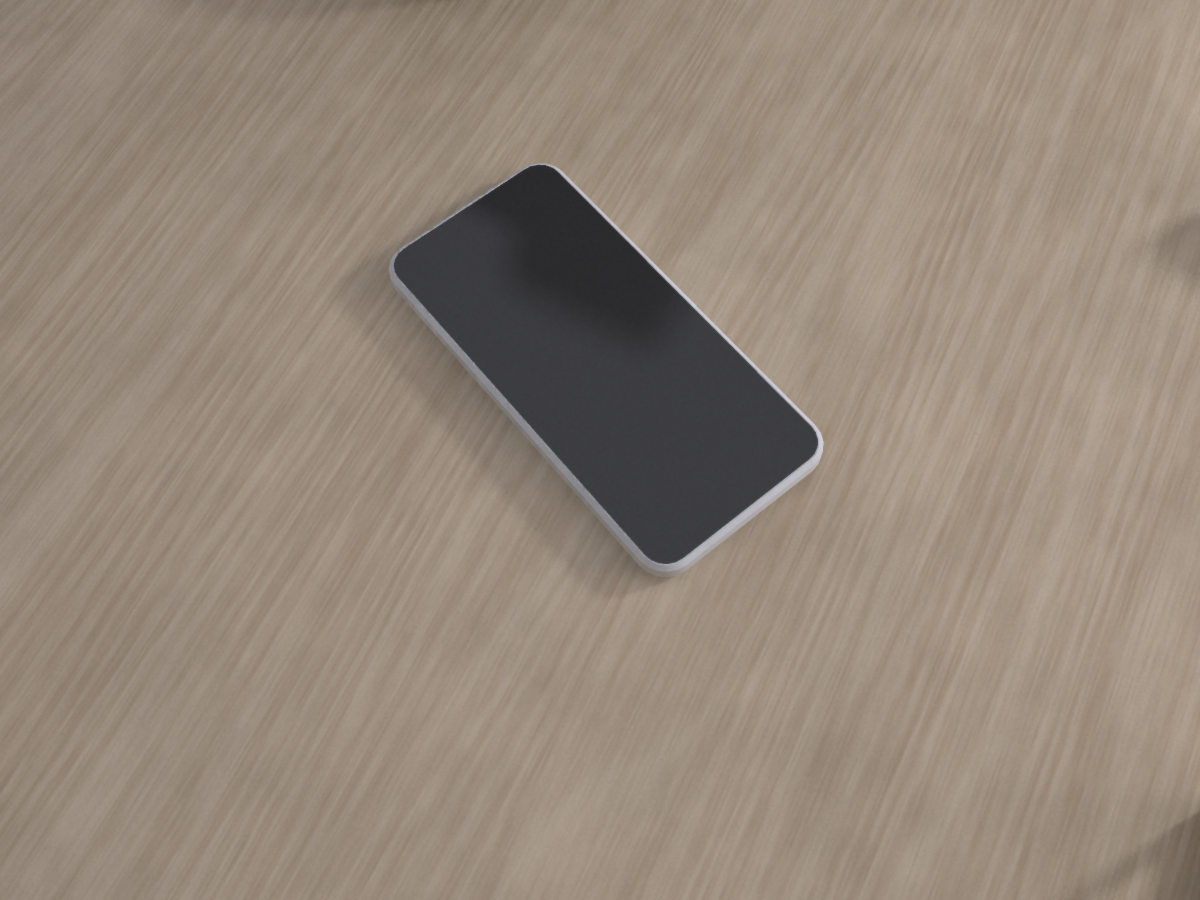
- the depth at the phone located at (x=607, y=368)? Reply in plain English.
- Its depth is about 45 cm.
- how far away is the spot at pixel (x=565, y=290) from the phone located at (x=607, y=368)
Reply in plain English.
- approx 3 cm
- What's the z-distance of the spot at pixel (x=702, y=516) from the camera? Reply in plain English.
- Depth: 43 cm.
- From where this photo was taken, how far away is the spot at pixel (x=1062, y=846)? Reply in plain English.
- Roughly 39 cm.
